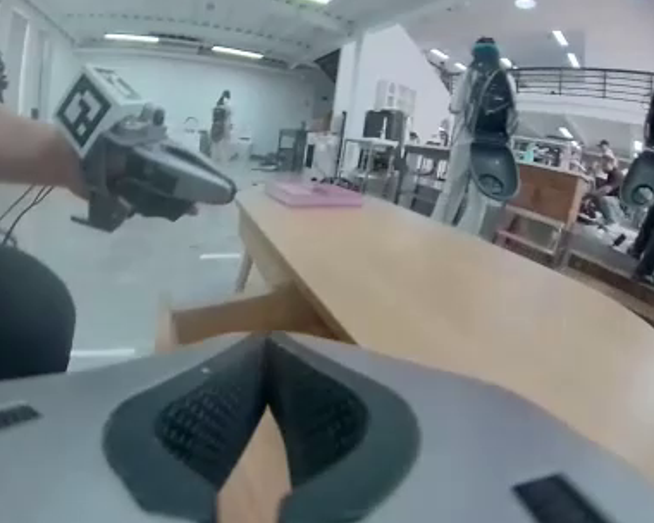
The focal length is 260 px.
distance from camera to the drawer seen at [233, 319]?
[A] 2.2 ft
[B] 1.1 ft
Answer: [B] 1.1 ft
how far away is pixel [499, 238] from the camera in this shot
[A] 7.4 ft
[B] 59.1 ft
[C] 29.5 ft
[D] 14.8 ft
Answer: [A] 7.4 ft
What's the z-distance of pixel [210, 61] from the camera?
[A] 56.0 ft
[B] 116.2 ft
[C] 27.0 ft
[D] 13.0 ft
Answer: [D] 13.0 ft
So how far away from us is pixel [52, 54] in this picture?
[A] 6.9 ft
[B] 11.1 ft
Answer: [A] 6.9 ft
distance camera pixel [178, 21]
[A] 10.1 ft
[B] 21.9 ft
[C] 4.7 ft
[D] 2.2 ft
Answer: [A] 10.1 ft
Estimate the camera's range to pixel [128, 236].
[A] 2.2 ft
[B] 3.8 ft
Answer: [B] 3.8 ft
